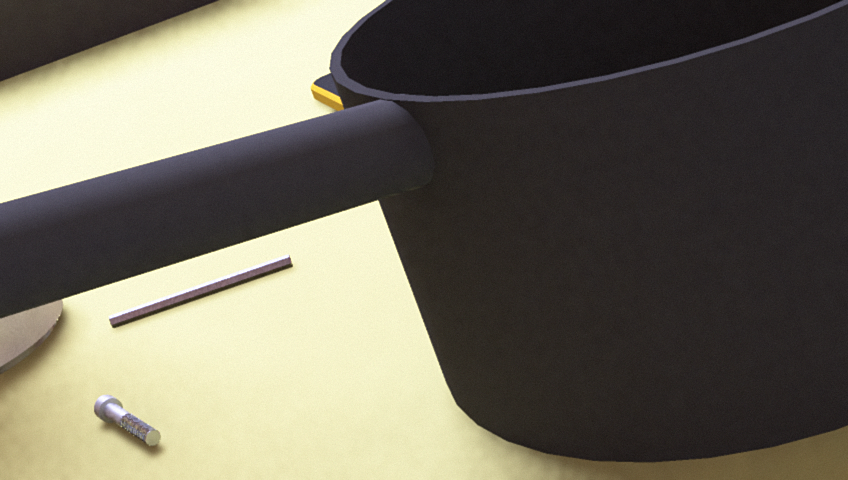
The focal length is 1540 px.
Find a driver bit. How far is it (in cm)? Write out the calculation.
Position in the image: (200, 291)
Opposite edges: (110, 322), (291, 260)
Size in pixels = √((291 − 110)² + (322 − 260)²) = 191 px
Actual size ≈ 6.6 cm
Distance = focal length × actual size ÷ size in pixels = 1540 × 6.6 ÷ 191 = 53.2 cm
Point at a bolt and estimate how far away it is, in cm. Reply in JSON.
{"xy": [125, 419], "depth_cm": 45.2}
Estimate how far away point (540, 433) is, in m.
0.373
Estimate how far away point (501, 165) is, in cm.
33.5
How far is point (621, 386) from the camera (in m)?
0.350
